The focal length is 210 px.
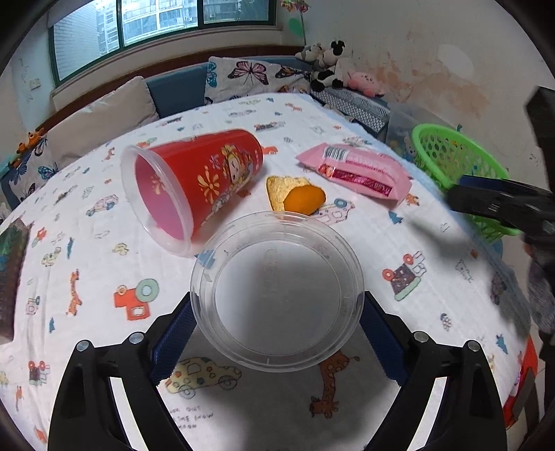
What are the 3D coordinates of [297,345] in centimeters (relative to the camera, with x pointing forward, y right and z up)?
(10.4, 1.1, -5.9)

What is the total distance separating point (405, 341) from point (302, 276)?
69 millimetres

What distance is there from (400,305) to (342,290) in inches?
2.59

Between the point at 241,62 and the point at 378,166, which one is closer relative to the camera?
the point at 378,166

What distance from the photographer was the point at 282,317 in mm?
112

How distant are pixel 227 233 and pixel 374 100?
115.7 centimetres

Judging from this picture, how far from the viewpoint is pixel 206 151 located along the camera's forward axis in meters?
0.14

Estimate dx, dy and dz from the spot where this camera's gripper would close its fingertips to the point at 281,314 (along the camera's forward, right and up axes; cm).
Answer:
(-1.8, 0.3, -0.8)

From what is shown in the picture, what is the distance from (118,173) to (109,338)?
240 millimetres

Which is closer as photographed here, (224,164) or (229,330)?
(229,330)

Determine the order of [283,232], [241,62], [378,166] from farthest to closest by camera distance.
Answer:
[241,62] > [378,166] > [283,232]

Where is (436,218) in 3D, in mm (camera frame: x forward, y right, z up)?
(197, 185, 20)

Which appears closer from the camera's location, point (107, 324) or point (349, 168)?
point (107, 324)

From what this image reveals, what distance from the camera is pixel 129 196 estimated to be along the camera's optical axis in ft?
0.51

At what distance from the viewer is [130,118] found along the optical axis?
0.70m

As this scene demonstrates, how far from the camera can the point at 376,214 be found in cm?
19.6

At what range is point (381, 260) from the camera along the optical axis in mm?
165

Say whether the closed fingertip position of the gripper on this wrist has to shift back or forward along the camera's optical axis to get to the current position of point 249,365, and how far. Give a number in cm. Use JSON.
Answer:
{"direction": "back", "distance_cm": 3.5}

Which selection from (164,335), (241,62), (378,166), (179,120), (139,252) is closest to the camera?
(164,335)

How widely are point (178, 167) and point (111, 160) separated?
287 mm

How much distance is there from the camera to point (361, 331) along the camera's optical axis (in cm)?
12.9

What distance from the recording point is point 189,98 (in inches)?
34.39

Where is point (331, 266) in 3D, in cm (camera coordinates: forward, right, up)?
(12.3, 3.3, -1.8)

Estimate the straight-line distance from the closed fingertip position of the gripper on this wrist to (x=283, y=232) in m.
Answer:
0.04

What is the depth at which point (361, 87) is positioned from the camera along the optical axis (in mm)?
894

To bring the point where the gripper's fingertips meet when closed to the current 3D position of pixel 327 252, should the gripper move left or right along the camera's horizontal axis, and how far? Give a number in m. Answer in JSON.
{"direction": "right", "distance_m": 0.031}

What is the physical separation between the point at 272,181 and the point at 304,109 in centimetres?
29.0
